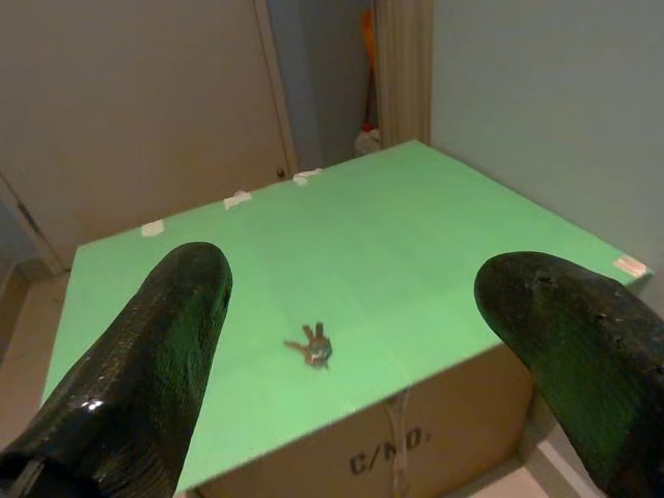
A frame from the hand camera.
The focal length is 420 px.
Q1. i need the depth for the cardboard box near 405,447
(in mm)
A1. 543 mm.

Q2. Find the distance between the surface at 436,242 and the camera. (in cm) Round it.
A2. 56 cm.

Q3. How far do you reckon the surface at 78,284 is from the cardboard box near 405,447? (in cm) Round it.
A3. 50 cm.

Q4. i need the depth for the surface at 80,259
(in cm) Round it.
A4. 66 cm.

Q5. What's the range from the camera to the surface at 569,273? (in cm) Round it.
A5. 8 cm.

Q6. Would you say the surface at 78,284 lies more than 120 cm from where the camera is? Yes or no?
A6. No.

